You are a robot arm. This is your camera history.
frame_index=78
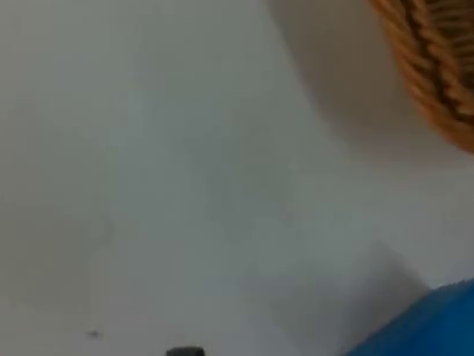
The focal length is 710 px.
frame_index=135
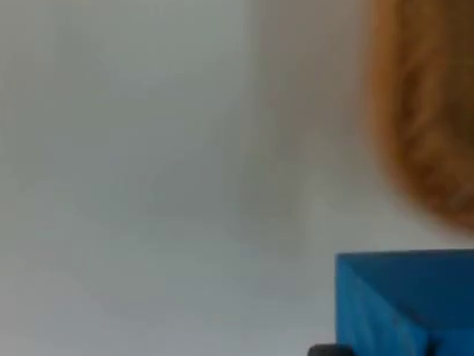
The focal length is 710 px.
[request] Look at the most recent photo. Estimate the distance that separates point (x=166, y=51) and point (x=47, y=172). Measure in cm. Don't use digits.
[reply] Five centimetres
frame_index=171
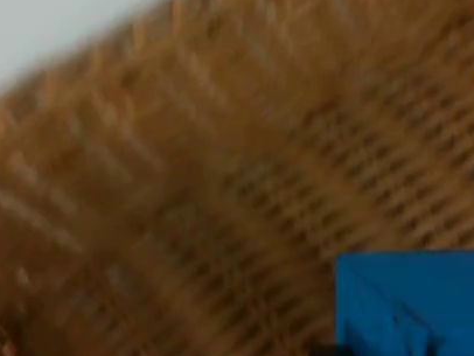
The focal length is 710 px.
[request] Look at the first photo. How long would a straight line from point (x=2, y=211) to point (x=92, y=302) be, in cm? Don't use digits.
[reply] Five centimetres
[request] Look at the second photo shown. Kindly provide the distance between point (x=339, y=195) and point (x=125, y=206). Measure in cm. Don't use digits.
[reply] Seven centimetres
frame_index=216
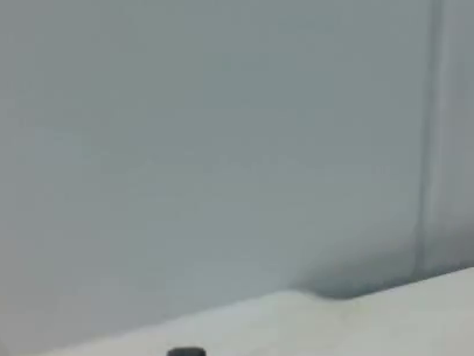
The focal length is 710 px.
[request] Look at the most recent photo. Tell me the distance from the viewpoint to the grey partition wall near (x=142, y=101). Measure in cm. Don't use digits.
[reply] Forty-seven centimetres
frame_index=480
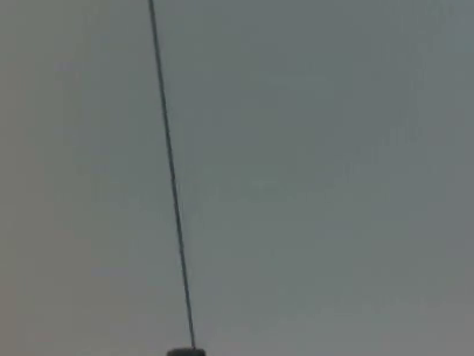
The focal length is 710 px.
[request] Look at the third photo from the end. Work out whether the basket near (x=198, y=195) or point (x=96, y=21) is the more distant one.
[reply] Point (x=96, y=21)
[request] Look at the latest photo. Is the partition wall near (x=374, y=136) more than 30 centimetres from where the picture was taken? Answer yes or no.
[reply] Yes
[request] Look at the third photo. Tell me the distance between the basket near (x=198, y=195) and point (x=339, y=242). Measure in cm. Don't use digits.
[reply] Four centimetres
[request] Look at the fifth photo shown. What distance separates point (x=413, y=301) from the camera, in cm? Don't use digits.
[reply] Sixty-eight centimetres
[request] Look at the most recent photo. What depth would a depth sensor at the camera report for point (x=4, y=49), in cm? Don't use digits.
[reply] Sixty-one centimetres
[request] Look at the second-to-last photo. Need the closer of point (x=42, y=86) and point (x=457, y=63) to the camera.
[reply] Point (x=42, y=86)
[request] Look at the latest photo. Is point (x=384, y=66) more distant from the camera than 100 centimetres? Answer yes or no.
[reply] No
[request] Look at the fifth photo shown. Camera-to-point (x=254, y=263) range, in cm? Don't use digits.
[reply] Sixty-seven centimetres
